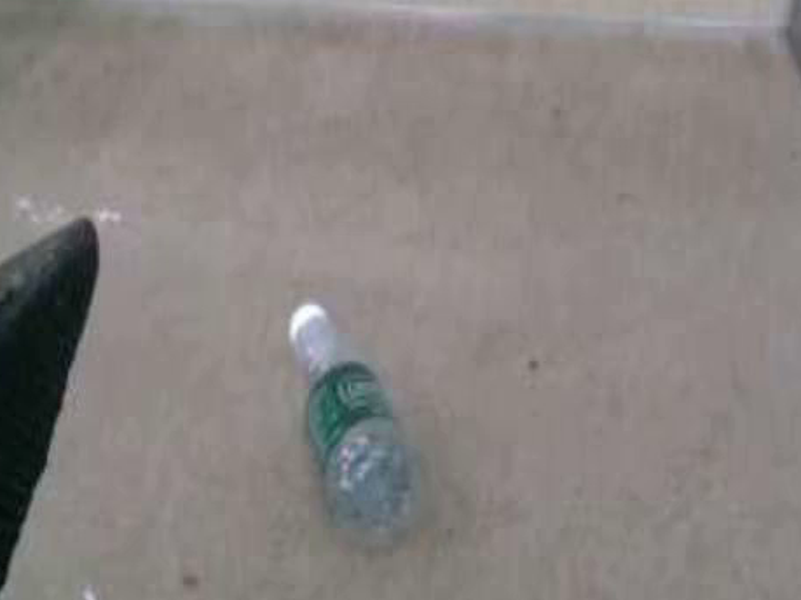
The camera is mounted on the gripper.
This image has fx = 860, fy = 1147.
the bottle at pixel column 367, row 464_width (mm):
54
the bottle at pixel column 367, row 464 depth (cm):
51
